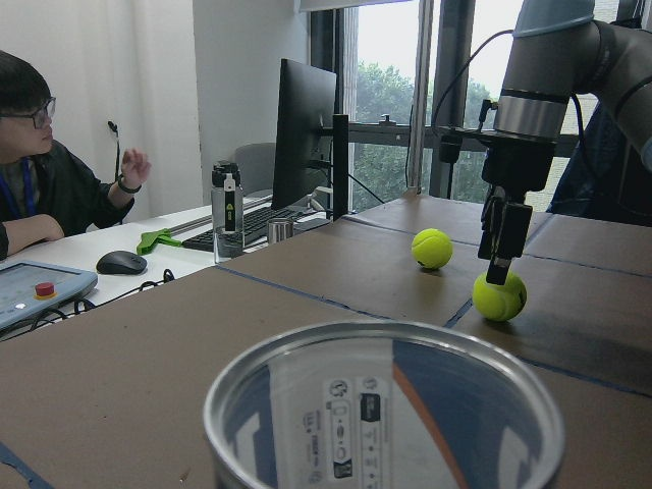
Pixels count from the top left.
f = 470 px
What's farther from the viewpoint: point [631, 49] or point [63, 224]?
Point [63, 224] is further away.
How far is point [491, 317] from me, looking through this camera in mm?
I'd estimate 603 mm.
What's the range from the camera to point [241, 304] in mm?
I'd say 652 mm.
i need the depth for point [564, 423]
(in mm)
About 421 mm from the camera.
Depth estimate for point [631, 451], please. (in mm)
Close to 388 mm.
I want to know how far point [157, 365] is from the camera. (in mm)
Its depth is about 501 mm.
What distance is there between point [63, 224] and point [631, 451] in mm?
Approximately 1323 mm.
